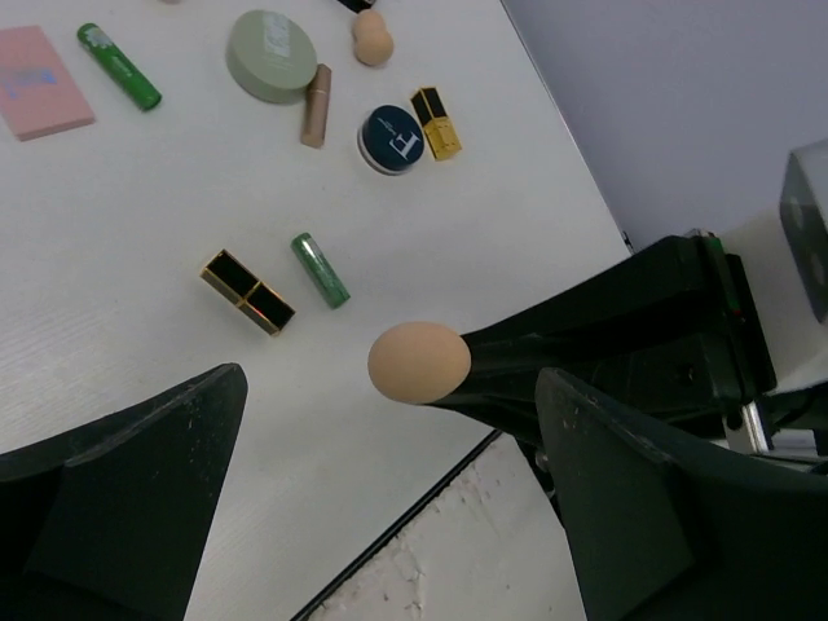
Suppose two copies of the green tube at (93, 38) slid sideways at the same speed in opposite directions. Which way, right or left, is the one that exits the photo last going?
right

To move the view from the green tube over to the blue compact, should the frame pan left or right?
right

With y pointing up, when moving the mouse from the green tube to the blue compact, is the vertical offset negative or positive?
negative

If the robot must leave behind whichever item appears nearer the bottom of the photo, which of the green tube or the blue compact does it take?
the green tube

